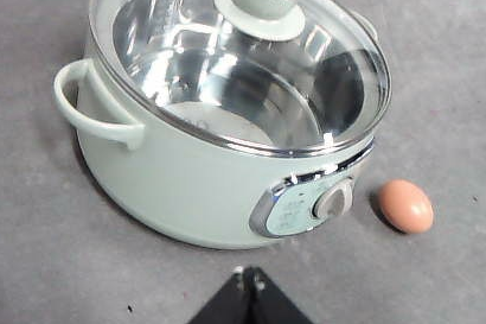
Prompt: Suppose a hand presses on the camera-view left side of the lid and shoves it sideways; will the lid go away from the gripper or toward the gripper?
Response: Toward the gripper

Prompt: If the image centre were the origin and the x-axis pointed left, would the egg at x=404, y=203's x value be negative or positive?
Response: Negative

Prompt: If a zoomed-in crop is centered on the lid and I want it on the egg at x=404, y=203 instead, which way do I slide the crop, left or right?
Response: Right

